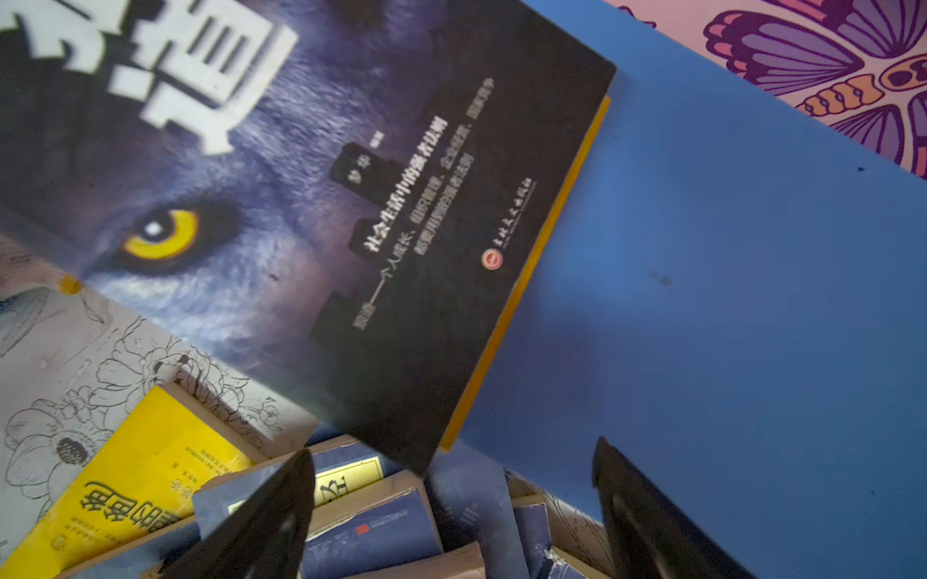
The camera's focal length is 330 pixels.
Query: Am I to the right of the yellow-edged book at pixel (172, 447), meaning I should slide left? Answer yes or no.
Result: yes
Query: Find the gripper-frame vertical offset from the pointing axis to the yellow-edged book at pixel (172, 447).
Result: down: 11.1 cm
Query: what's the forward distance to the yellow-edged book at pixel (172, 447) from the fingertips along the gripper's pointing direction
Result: 9.3 cm
